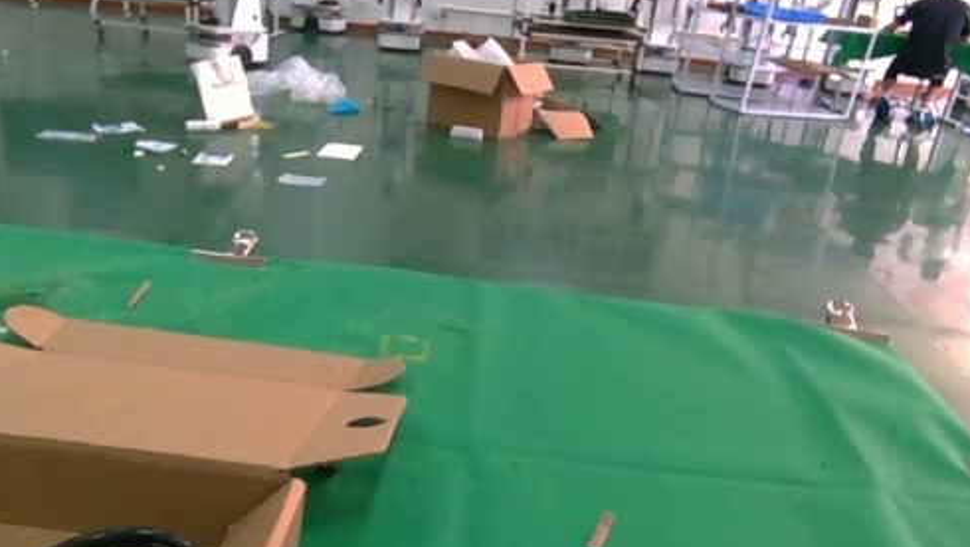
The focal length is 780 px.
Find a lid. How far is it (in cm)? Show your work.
Pixel: (48, 331)
Edge pixels: (6, 323), (392, 378)
Apparent size = sqrt((392 - 6)^2 + (378 - 323)^2) = 390 px
Actual size: about 29.0 cm
Depth = focal length * actual size / apparent size = 780 * 29.0 / 390 = 58.0 cm
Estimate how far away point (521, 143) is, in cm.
413.4
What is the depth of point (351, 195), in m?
3.314
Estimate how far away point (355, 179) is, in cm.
349.1
